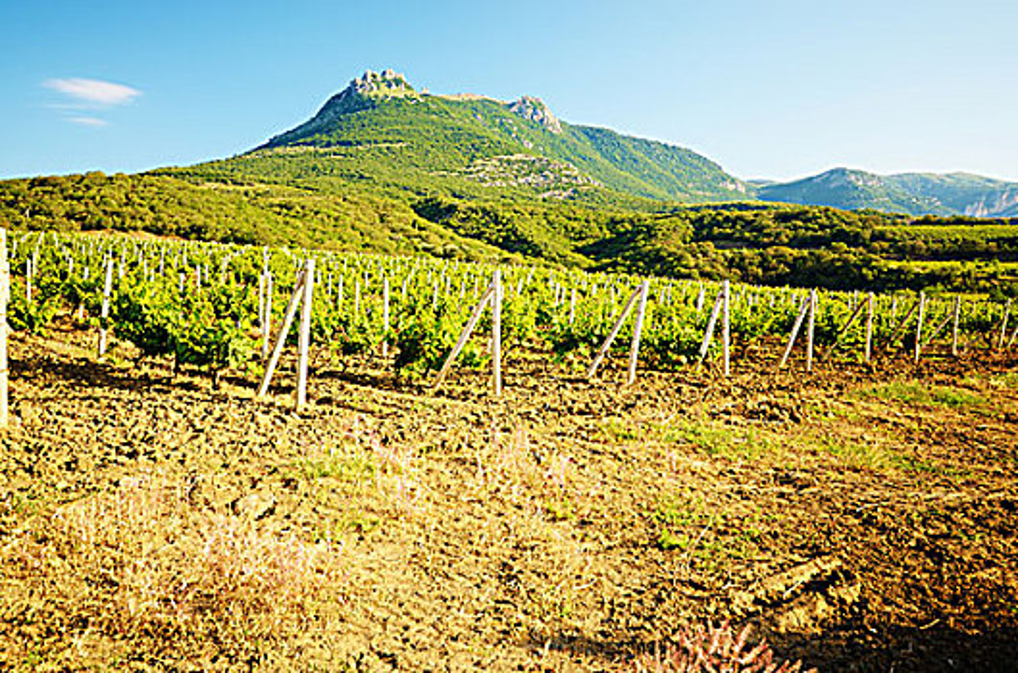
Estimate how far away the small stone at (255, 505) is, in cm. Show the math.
Endpoints: (232, 503), (273, 508)
Actual size ≈ 34.4 cm
Size in the image = √((273 - 232)² + (508 - 503)²) = 41 px
Focal length ≈ 560 px
Distance = focal length × actual size / size in the image = 560 × 34.4 / 41 = 469.9 cm
